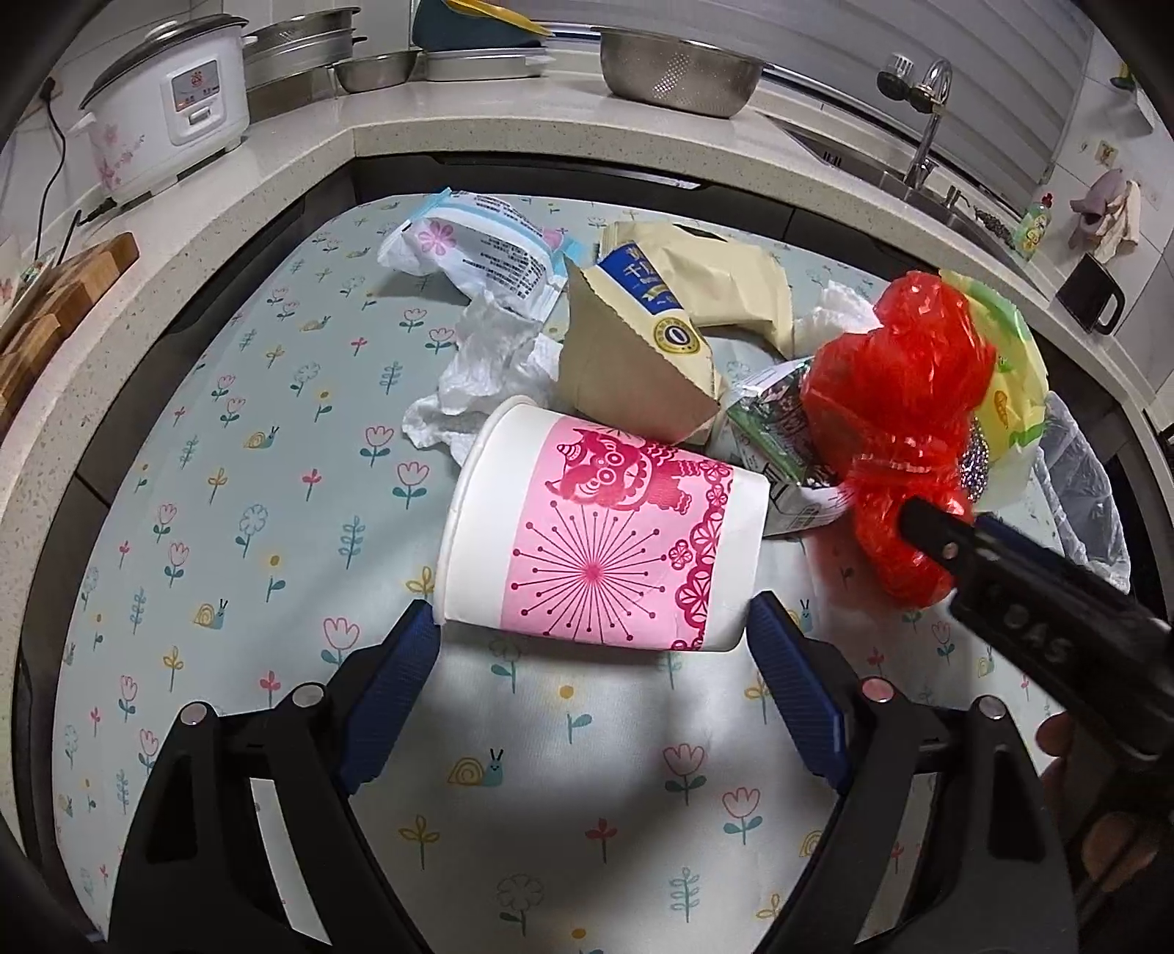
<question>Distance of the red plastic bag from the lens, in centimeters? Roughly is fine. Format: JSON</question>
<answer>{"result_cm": 14}</answer>
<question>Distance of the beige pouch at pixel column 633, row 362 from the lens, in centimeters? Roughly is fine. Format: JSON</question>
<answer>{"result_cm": 13}</answer>
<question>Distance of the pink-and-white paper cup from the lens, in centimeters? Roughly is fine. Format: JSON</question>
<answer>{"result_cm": 11}</answer>
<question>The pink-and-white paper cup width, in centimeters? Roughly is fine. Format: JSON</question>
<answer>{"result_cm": 6}</answer>
